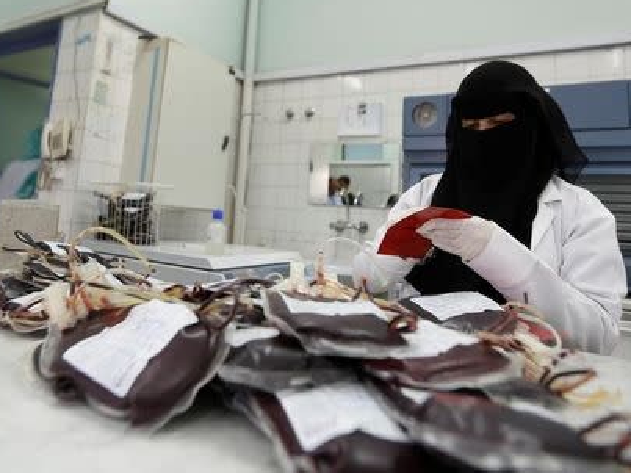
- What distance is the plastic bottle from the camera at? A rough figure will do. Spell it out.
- one hundred seventy-eight centimetres
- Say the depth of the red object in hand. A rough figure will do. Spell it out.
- eighty-nine centimetres
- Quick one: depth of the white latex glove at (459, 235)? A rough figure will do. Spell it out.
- ninety centimetres
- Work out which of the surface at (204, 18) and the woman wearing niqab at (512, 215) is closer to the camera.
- the woman wearing niqab at (512, 215)
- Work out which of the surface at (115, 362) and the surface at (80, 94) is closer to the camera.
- the surface at (115, 362)
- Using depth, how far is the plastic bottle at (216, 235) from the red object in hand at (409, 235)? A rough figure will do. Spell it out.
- one hundred three centimetres
